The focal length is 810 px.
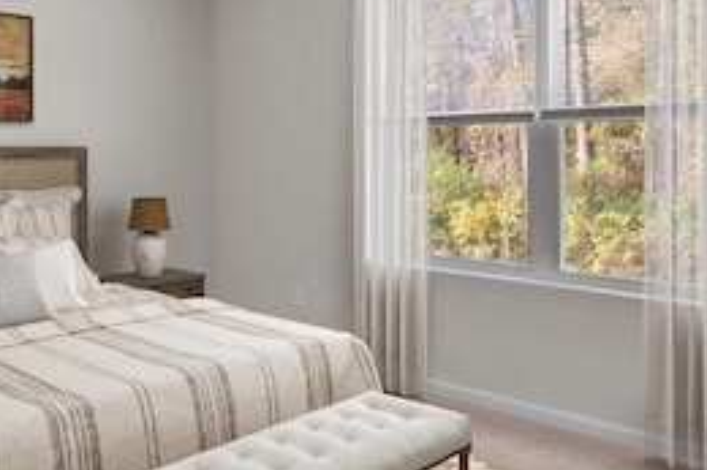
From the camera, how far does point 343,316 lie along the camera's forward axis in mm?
4800

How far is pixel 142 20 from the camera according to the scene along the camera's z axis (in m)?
4.82

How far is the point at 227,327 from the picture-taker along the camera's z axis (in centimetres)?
325

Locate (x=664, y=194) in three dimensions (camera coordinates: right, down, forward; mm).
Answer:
(1225, -195, 3568)

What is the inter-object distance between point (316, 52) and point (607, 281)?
78.0 inches

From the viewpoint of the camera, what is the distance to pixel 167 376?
103 inches

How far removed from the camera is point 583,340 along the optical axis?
400 centimetres

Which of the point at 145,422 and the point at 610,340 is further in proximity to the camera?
the point at 610,340

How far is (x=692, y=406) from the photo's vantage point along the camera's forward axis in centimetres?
363

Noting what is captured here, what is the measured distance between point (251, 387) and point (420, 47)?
2.17m

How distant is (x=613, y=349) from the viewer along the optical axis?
3915 mm

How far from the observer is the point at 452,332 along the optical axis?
439 centimetres

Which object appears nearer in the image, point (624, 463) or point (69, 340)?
point (69, 340)

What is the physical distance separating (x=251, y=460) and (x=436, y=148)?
243 cm

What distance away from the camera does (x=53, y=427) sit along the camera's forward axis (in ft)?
7.35

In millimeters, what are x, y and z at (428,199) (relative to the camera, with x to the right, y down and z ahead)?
(363, -205, 4387)

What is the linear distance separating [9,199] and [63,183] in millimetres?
520

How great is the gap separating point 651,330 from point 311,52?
90.3 inches

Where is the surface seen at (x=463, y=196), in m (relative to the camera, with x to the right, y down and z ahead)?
(0.54, -0.22, 4.35)

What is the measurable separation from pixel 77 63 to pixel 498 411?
2912 mm

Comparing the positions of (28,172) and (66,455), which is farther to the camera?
(28,172)

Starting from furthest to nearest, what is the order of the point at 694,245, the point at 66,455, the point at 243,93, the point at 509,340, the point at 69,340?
the point at 243,93
the point at 509,340
the point at 694,245
the point at 69,340
the point at 66,455

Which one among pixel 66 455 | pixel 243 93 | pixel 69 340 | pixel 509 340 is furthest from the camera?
pixel 243 93
